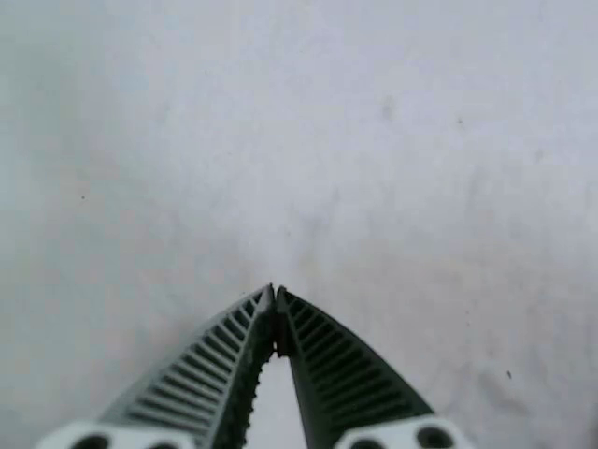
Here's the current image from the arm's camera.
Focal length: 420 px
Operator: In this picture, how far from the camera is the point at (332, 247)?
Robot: The point at (332, 247) sits about 15.4 cm away.
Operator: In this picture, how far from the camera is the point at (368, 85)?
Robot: The point at (368, 85) sits about 16.4 cm away.
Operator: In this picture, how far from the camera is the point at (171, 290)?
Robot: The point at (171, 290) sits about 15.2 cm away.
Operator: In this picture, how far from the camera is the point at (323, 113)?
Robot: The point at (323, 113) sits about 16.3 cm away.
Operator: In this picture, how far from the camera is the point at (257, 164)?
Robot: The point at (257, 164) sits about 15.9 cm away.
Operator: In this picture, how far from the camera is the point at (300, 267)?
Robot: The point at (300, 267) sits about 15.3 cm away.
